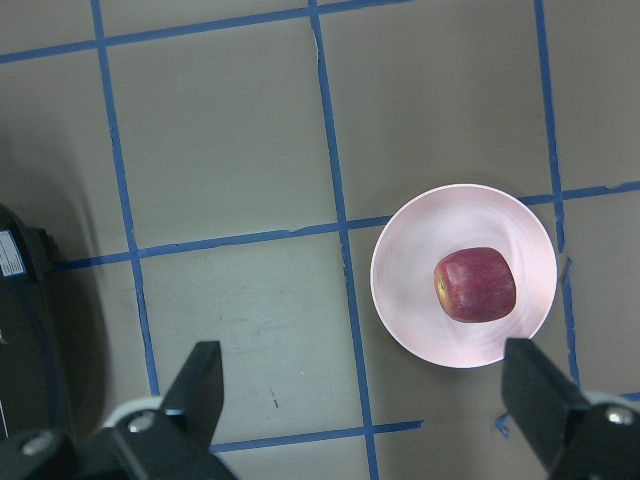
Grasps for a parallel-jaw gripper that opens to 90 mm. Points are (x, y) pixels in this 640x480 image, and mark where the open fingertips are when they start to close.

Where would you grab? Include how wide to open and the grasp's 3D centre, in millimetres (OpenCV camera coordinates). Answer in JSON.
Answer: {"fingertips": [[430, 290], [516, 279]], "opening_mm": 87, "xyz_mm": [147, 47, 472]}

